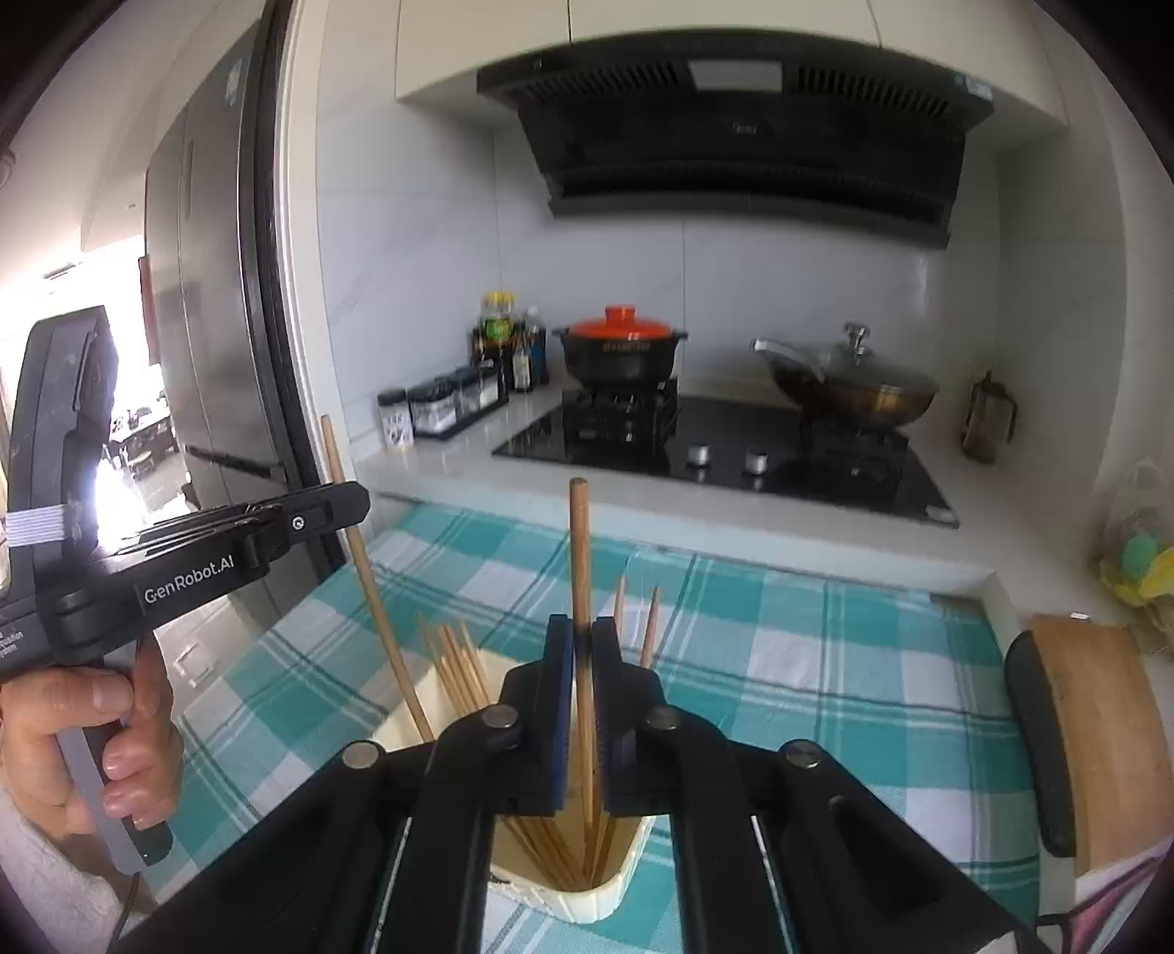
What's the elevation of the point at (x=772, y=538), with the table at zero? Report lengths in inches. 2 inches
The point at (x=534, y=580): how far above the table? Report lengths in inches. 0 inches
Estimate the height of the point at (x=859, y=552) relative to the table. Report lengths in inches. 2 inches
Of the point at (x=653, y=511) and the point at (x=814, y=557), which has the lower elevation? the point at (x=814, y=557)
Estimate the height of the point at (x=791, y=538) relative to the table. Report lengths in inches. 2 inches
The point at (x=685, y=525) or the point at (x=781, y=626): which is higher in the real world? the point at (x=685, y=525)
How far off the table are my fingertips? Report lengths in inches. 10 inches
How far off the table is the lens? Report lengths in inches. 14 inches
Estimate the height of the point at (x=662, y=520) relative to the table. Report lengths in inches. 2 inches
